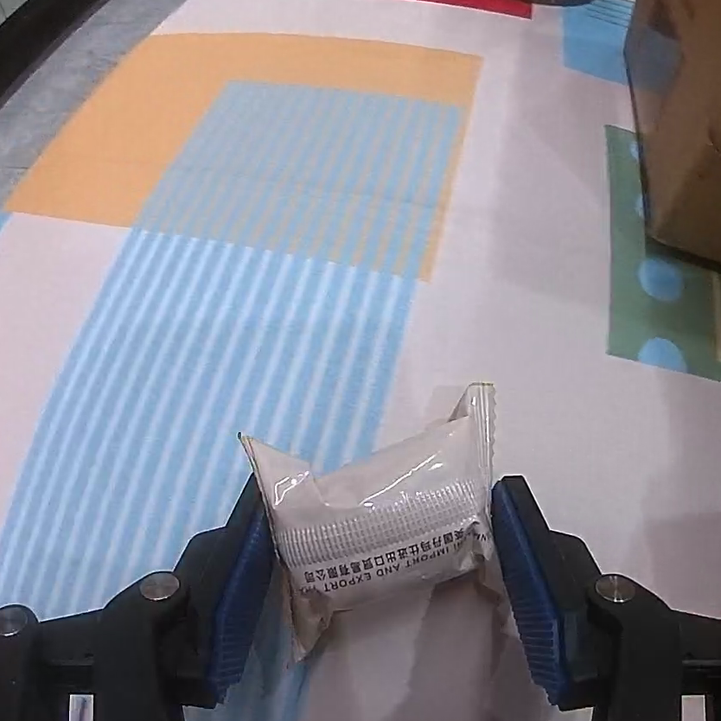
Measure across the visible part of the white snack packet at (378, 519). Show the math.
Actual size ≈ 4.3 cm
Opposite edges: (275, 546), (489, 491)
Size in pixels = √((489 − 275)² + (546 − 491)²) = 221 px
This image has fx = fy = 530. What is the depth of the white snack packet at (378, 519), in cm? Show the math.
Depth = focal length × actual size ÷ size in pixels = 530 × 4.3 ÷ 221 = 10.3 cm
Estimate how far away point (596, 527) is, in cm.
12.6
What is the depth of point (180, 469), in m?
0.132
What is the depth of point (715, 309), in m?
0.154
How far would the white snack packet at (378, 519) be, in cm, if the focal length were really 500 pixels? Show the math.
Depth = focal length × actual size ÷ size in pixels = 500 × 4.3 ÷ 221 = 9.7 cm
